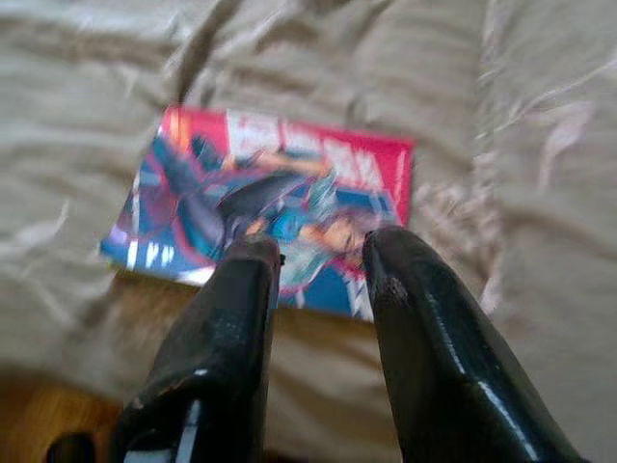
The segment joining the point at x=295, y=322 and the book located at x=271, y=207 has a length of 8.5 cm.
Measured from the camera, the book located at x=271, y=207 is 28.9 cm away.
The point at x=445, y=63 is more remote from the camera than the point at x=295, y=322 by 8.8 cm.
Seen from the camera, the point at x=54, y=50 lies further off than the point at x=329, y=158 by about 5.2 cm.
